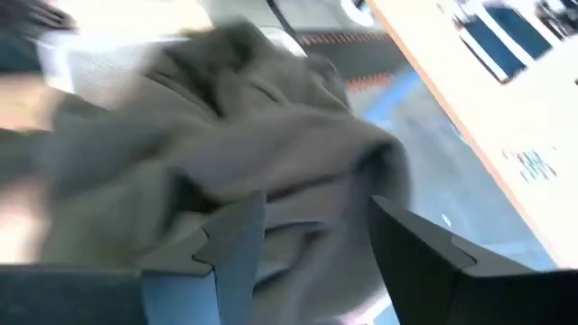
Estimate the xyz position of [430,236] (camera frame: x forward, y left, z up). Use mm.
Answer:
(71, -34, -18)

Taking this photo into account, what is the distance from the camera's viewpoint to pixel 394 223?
82 millimetres

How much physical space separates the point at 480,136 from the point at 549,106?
1.121ft

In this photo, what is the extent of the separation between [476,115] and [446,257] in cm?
98.7

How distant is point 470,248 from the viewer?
6.5cm

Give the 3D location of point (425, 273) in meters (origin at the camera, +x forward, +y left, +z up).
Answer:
(0.068, -0.032, -0.026)

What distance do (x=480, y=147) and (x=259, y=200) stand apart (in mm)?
889

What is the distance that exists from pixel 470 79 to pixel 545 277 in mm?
1138

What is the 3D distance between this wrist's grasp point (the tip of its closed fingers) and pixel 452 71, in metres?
1.043

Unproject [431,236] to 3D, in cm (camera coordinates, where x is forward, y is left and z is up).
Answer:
(7.1, -3.5, -1.8)

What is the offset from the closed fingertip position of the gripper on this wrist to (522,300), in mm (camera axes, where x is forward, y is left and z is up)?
(-66, -24, -2)

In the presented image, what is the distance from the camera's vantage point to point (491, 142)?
2.737 ft

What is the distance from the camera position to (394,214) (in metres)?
0.085

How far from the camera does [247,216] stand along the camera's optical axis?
0.082m

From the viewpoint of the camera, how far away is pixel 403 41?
91.4 centimetres

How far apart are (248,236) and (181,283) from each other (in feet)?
0.124

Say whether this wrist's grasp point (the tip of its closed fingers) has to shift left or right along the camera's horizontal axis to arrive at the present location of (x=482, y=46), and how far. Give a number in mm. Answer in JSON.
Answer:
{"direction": "right", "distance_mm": 694}

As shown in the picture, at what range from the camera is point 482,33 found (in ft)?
3.421

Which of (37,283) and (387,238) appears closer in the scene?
(37,283)

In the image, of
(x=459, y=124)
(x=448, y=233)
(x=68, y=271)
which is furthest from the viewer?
(x=459, y=124)

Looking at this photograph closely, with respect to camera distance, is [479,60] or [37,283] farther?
[479,60]

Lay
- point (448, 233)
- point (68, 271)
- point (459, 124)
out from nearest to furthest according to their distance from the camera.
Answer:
1. point (68, 271)
2. point (448, 233)
3. point (459, 124)

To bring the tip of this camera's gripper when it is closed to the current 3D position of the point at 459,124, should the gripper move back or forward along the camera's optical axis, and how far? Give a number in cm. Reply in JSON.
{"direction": "forward", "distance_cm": 72.2}

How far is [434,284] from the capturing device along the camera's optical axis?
0.213 feet

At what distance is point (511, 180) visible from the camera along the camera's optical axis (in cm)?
78.4

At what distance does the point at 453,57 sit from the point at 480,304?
1163mm

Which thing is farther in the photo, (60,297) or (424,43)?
(424,43)
